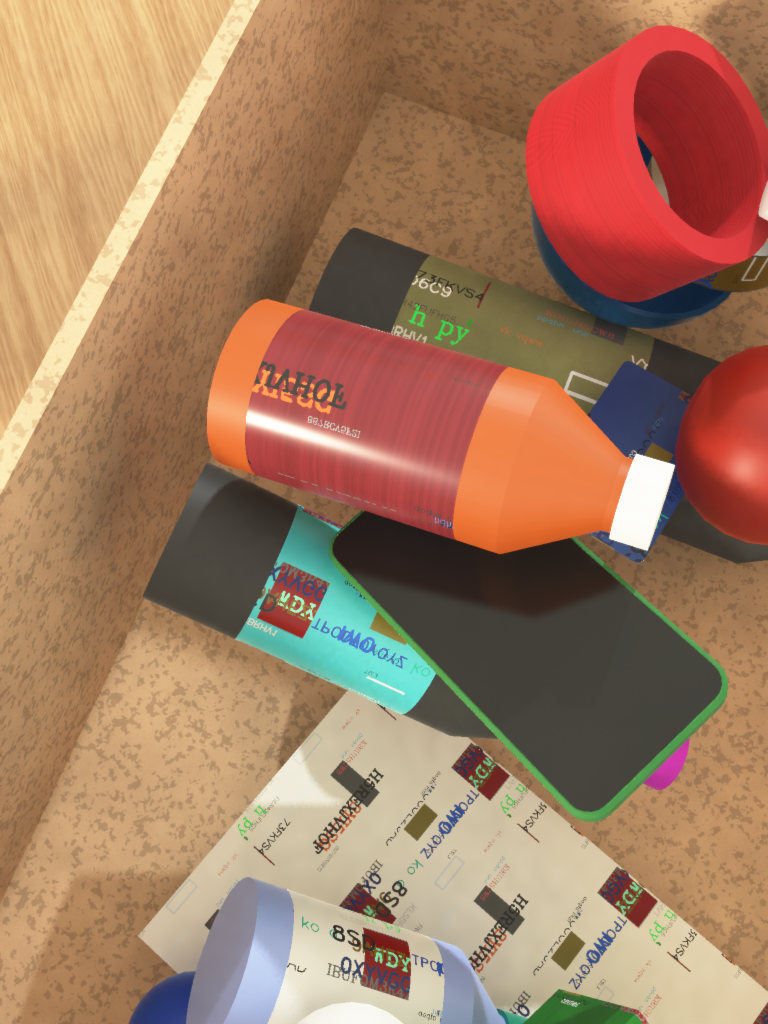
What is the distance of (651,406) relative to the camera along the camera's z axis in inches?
19.90

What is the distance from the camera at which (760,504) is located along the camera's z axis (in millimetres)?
433

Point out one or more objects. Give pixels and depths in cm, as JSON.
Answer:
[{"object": "bottle", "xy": [422, 435], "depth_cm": 36.6}]

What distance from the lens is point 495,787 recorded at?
52.6 cm

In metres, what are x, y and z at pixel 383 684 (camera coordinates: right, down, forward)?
(0.000, 0.068, 0.443)

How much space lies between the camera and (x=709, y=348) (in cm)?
61.3

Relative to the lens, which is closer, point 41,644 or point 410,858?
point 41,644

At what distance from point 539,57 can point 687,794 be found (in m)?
0.378

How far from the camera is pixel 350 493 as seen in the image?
15.22 inches

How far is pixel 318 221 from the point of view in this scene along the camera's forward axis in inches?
24.44

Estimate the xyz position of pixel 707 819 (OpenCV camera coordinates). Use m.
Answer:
(0.156, 0.148, 0.544)

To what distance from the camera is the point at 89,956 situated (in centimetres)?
52.1

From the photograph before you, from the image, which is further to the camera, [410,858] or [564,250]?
[410,858]

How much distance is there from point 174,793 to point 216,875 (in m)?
0.049

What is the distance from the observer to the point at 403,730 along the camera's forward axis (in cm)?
53.3

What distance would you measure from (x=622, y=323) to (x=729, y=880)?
0.269 meters

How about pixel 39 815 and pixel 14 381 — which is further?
pixel 14 381

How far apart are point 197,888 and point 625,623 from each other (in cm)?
24.7
